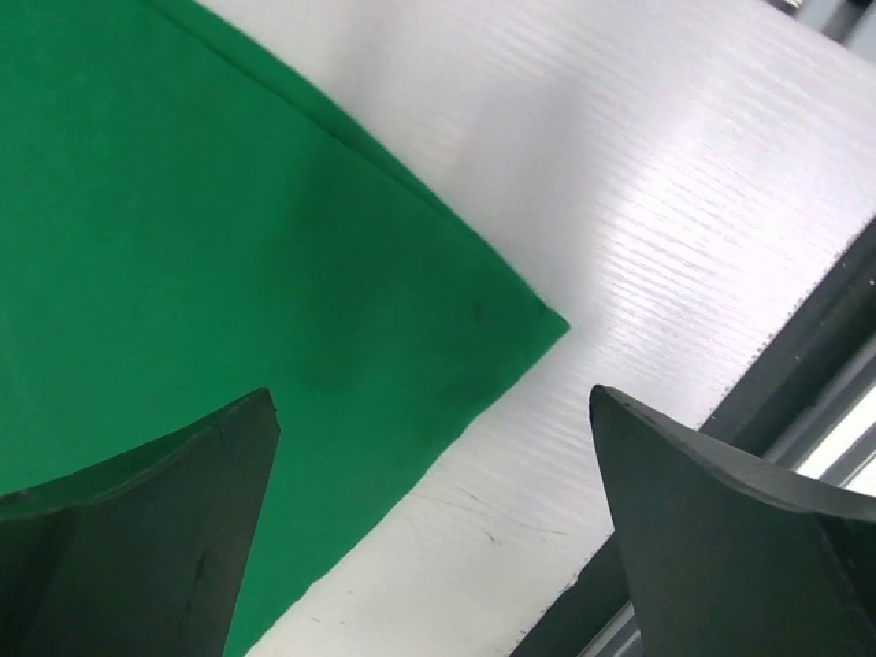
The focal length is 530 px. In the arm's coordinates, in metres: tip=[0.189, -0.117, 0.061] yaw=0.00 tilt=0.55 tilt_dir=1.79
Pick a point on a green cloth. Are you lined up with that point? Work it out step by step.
Green cloth: pixel (211, 242)
Where the gripper would land: (455, 341)
Error right in the picture: about -0.092 m
Error up in the picture: about 0.035 m
Picture right, in the arm's axes = (cos(yaw), sin(yaw)) = (cos(0.00), sin(0.00)) = (1.000, 0.000)
Picture up, in the arm's axes = (-sin(yaw), cos(yaw)) = (0.000, 1.000)
Move = error right * picture right + error up * picture up = -0.092 * (1.000, 0.000) + 0.035 * (0.000, 1.000) = (-0.092, 0.035) m
Goal = tip + move = (0.189, -0.117) + (-0.092, 0.035) = (0.097, -0.082) m
Length of the move = sqrt((-0.092)^2 + 0.035^2) = 0.098 m
Lined up (within 0.02 m)? 0.098 >= 0.02, so no
